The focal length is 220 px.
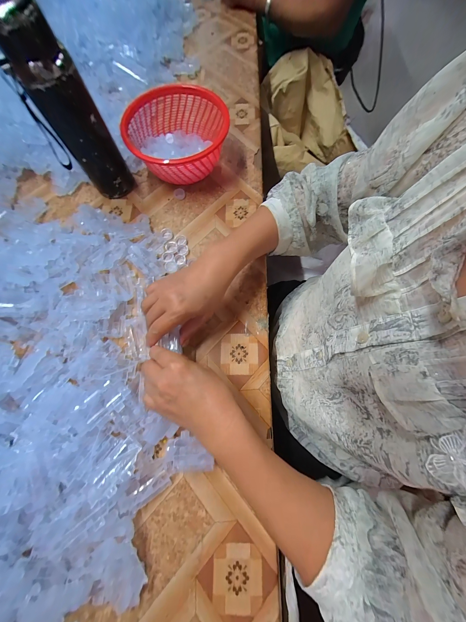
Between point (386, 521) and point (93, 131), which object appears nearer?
point (386, 521)

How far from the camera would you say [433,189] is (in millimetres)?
178

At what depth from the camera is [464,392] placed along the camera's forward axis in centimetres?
13.9

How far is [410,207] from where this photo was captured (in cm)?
19.3

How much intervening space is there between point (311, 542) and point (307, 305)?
0.870 ft

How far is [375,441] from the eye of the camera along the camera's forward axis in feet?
0.628

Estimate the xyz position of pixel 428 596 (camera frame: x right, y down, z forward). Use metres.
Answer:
(0.128, 0.186, 0.143)

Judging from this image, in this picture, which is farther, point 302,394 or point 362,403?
point 302,394

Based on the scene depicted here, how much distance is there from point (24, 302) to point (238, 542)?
446 mm

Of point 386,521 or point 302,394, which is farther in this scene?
point 302,394

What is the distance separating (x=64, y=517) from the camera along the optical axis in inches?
9.98

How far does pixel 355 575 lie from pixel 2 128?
797mm

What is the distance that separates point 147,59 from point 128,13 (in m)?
0.079

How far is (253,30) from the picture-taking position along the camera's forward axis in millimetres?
579

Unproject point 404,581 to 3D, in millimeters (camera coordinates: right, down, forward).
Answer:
(125, 198, 161)

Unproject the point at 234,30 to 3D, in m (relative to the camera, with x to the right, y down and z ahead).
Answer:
(0.004, -0.732, 0.575)

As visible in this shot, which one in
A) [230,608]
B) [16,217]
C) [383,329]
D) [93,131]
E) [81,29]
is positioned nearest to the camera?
[383,329]

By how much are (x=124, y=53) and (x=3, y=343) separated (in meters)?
0.630

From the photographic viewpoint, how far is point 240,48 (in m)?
0.566

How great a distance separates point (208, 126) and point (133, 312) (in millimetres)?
389

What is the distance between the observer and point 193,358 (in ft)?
1.113

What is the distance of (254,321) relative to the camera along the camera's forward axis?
0.356 meters

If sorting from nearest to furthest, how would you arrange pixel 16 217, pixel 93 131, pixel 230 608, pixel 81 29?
pixel 230 608 → pixel 93 131 → pixel 16 217 → pixel 81 29
